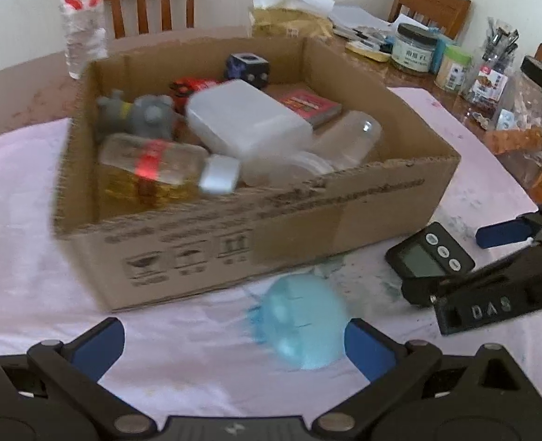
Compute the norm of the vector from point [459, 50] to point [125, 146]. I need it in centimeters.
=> 54.1 cm.
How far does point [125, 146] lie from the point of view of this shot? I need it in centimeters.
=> 20.5 cm.
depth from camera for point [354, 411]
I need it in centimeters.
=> 6.3 cm.
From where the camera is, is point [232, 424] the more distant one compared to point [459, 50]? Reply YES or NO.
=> NO.
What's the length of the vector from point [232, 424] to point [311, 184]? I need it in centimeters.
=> 13.2 cm.
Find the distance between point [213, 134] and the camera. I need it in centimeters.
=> 24.6 cm.
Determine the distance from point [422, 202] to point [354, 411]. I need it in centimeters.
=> 19.6 cm.
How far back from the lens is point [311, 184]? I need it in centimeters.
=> 17.3 cm.
